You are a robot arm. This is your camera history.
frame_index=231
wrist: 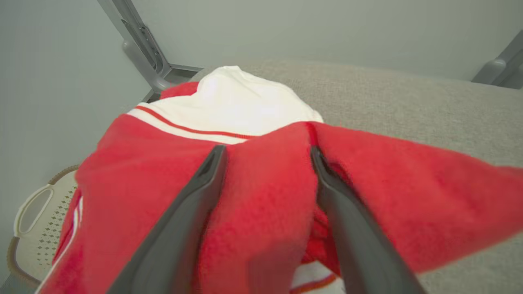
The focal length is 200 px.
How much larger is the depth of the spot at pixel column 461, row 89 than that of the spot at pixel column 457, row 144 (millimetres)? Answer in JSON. {"estimate_mm": 40}
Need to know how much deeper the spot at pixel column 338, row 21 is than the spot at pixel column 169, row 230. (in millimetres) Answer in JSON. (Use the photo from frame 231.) {"estimate_mm": 389}
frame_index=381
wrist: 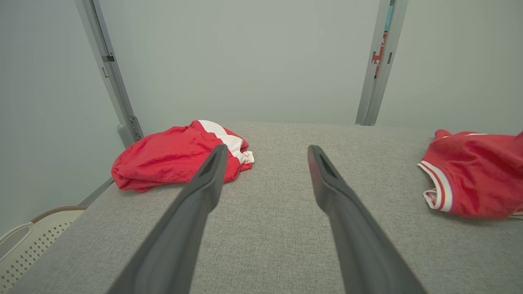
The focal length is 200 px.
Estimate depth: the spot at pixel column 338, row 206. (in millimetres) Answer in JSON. {"estimate_mm": 74}
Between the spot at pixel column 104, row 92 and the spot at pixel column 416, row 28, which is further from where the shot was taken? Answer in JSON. {"estimate": "spot at pixel column 104, row 92"}
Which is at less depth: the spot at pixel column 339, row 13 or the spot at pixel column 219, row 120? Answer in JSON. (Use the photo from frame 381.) {"estimate": "spot at pixel column 339, row 13"}
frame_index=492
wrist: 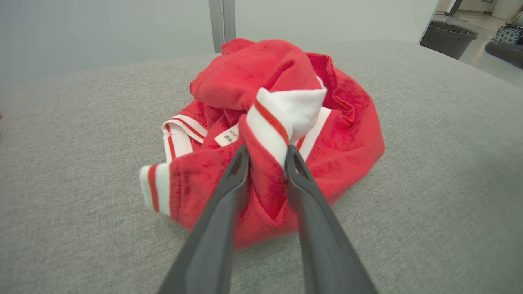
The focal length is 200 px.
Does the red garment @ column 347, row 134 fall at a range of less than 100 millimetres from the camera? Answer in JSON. {"estimate": false}
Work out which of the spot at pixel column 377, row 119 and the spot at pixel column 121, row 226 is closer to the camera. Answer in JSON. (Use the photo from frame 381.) {"estimate": "spot at pixel column 121, row 226"}
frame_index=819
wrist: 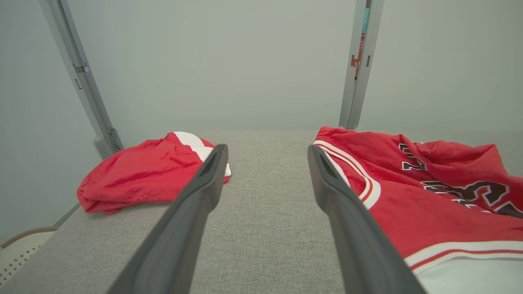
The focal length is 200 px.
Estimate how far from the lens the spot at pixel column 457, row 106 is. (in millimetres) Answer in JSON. {"estimate_mm": 698}
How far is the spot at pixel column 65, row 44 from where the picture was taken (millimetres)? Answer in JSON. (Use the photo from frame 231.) {"estimate_mm": 418}
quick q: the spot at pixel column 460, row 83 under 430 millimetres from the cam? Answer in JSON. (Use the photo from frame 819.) {"estimate": false}
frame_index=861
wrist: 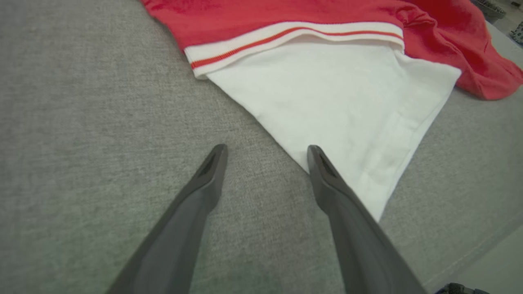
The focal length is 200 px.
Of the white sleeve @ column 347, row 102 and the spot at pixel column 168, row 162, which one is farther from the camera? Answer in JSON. {"estimate": "white sleeve @ column 347, row 102"}
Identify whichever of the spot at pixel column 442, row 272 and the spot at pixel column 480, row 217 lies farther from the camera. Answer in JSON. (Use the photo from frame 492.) {"estimate": "spot at pixel column 480, row 217"}
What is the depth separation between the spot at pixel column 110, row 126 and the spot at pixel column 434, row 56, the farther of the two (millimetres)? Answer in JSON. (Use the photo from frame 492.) {"estimate_mm": 251}
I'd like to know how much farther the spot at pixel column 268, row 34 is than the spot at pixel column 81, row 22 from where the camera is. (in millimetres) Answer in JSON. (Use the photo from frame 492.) {"estimate_mm": 204}
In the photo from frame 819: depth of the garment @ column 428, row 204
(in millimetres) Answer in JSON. {"estimate_mm": 228}
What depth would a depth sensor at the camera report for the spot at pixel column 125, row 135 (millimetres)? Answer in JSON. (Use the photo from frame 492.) {"estimate_mm": 195}
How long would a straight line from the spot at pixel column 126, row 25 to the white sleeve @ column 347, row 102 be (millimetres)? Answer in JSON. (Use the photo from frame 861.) {"estimate_mm": 142}
